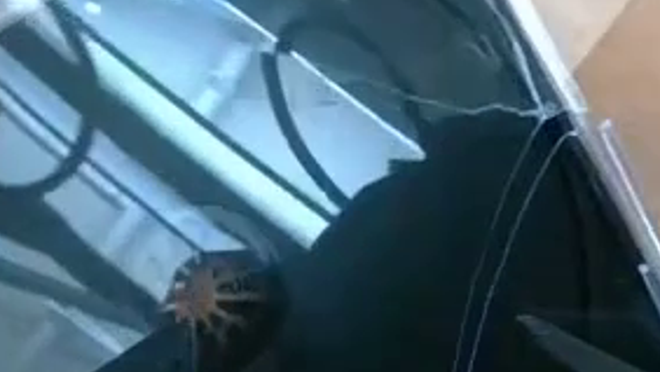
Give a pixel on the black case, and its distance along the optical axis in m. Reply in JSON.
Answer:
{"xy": [176, 221], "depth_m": 0.133}

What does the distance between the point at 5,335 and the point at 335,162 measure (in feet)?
0.231

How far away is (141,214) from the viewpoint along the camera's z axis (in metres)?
0.134

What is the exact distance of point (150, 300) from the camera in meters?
0.133

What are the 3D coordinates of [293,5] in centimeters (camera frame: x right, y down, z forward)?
(-0.6, -3.1, 13.0)

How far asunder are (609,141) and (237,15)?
65mm

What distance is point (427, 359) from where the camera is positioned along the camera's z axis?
12.4 cm

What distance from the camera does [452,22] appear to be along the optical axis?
0.126m

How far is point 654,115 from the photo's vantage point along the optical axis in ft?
0.399

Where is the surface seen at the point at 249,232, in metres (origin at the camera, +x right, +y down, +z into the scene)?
(-0.014, 0.008, 0.130)

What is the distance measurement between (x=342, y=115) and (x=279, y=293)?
32 millimetres

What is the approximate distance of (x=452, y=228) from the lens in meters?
0.124

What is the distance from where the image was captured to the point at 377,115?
0.127 m

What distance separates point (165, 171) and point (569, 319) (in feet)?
0.238

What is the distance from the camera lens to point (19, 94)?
139 mm
